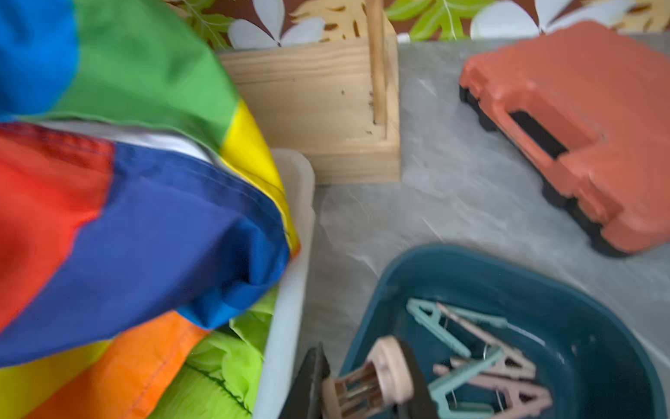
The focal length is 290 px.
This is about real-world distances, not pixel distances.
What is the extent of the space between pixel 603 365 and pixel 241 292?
234 millimetres

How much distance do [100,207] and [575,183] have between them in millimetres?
340

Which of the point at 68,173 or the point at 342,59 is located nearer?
the point at 68,173

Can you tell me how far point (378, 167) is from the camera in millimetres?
331

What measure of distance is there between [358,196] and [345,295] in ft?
0.366

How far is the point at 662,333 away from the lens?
0.719 feet

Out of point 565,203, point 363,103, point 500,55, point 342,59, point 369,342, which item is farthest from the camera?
point 342,59

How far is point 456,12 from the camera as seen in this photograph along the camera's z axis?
49.5 centimetres

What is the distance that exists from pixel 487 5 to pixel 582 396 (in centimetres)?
52.9

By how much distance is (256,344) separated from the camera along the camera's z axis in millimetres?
203

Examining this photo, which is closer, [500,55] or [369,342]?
[369,342]

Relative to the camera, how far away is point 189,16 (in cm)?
63.1

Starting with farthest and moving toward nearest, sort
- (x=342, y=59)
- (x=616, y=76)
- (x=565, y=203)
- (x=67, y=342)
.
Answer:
(x=342, y=59) → (x=616, y=76) → (x=565, y=203) → (x=67, y=342)

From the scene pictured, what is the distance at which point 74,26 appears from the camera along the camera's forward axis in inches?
4.52

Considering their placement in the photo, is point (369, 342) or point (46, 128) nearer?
point (46, 128)

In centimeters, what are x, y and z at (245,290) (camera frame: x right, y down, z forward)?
(-4.8, 4.0, 15.8)

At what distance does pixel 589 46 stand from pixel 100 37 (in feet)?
1.546

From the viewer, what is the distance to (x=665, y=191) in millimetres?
222

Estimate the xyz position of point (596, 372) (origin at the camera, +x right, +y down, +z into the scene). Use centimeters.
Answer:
(17.7, 10.3, 19.4)

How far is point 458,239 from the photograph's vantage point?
294 mm

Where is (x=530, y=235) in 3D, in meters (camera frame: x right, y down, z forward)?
(0.194, 0.023, 0.282)

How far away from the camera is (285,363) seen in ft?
0.528
